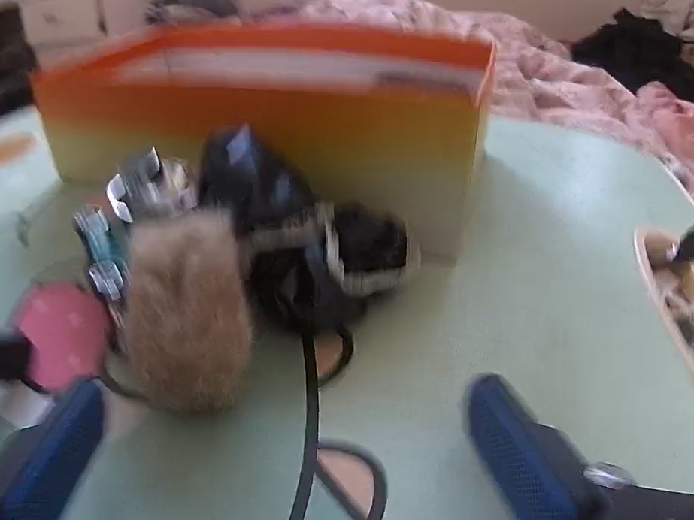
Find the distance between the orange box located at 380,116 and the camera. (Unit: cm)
16.4 cm, roughly.
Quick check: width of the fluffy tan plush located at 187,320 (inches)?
It's about 1.4 in across.
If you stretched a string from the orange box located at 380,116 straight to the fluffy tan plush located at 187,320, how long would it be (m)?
About 0.100 m apart.
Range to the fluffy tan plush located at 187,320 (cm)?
Around 12.6 cm.
